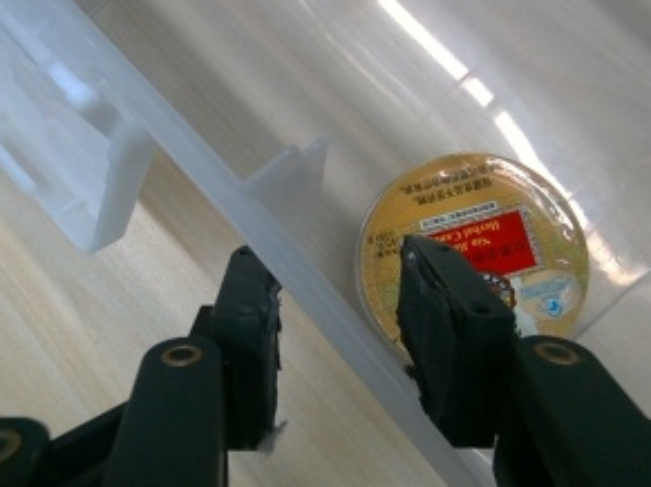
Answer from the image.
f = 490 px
Looking at this photo, would you say the spot at (25, 150) is nearer to the camera than the red label at pixel (495, 237)?
Yes
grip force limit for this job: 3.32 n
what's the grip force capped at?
3.32 n
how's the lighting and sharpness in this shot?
it's fairly well lit with some bright glare at the upper right, but the image is a bit soft.
How far is the spot at (104, 289) from me, looking through this camera? Measure in millimeters.
Roughly 174 millimetres
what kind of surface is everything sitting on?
it's a pale surface with a light wood grain.
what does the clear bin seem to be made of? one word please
plastic
Can you tell if the spot at (168, 56) is more than 76 millimetres away from the camera?
Yes
